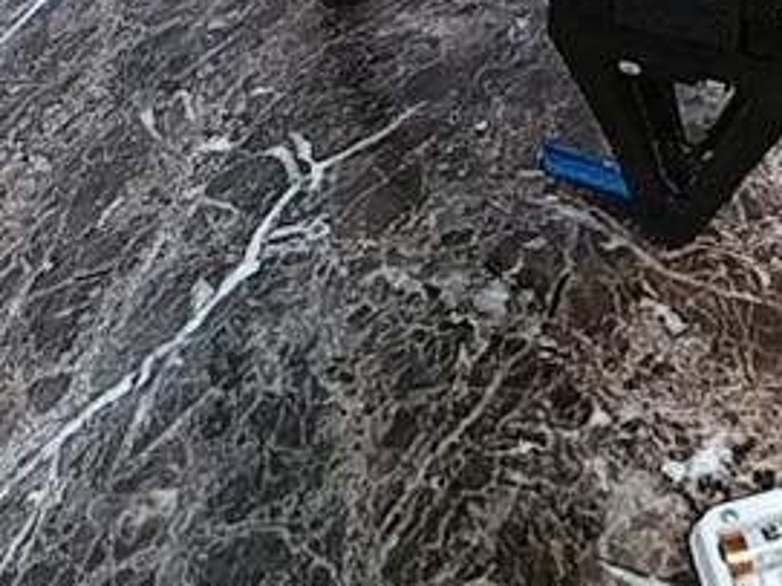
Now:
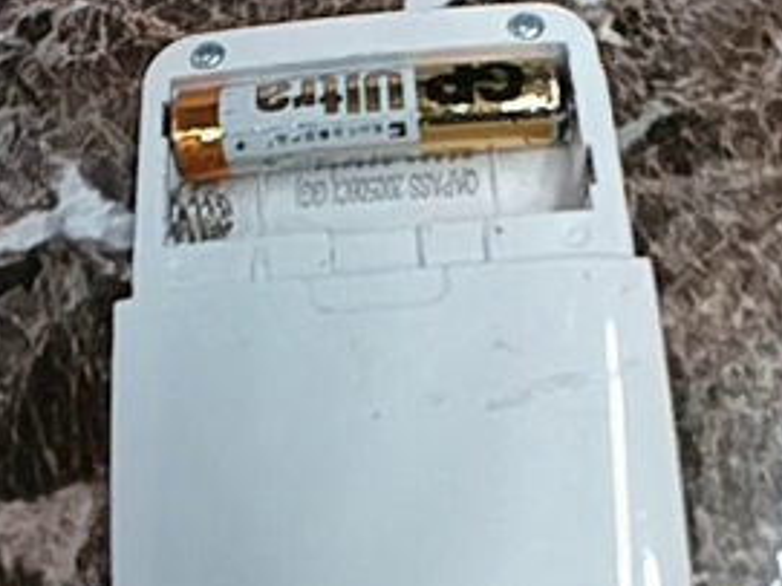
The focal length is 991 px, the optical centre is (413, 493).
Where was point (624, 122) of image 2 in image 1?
out of view
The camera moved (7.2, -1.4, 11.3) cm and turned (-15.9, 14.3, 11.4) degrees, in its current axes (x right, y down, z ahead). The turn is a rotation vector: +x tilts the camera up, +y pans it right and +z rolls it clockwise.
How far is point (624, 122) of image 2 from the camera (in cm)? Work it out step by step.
In image 1: out of view, so can't triangulate
Depth ≈ 11.4 cm
